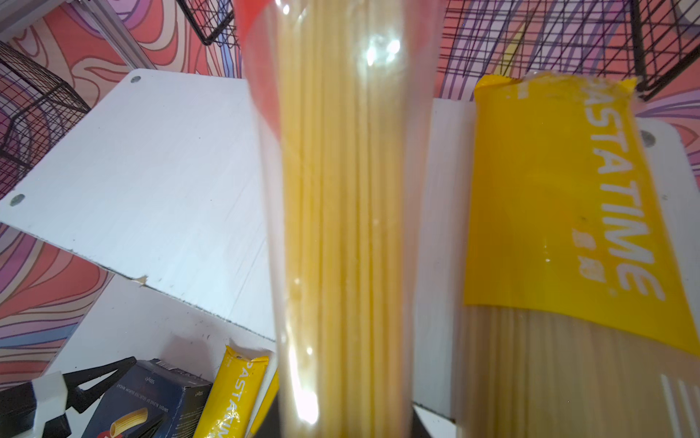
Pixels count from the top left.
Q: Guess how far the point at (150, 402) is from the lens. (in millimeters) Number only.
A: 383
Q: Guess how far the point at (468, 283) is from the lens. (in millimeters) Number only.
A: 121
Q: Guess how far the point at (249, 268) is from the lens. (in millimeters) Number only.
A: 157
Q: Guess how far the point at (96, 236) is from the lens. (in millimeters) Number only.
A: 188
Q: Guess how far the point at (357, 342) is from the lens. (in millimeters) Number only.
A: 54
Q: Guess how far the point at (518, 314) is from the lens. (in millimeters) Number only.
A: 102
